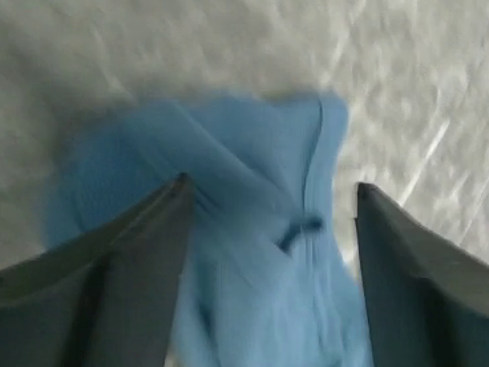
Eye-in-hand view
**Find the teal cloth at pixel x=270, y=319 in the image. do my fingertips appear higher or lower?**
Higher.

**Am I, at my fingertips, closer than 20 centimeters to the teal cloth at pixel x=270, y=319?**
Yep.

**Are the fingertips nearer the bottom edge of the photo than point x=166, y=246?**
Nope.

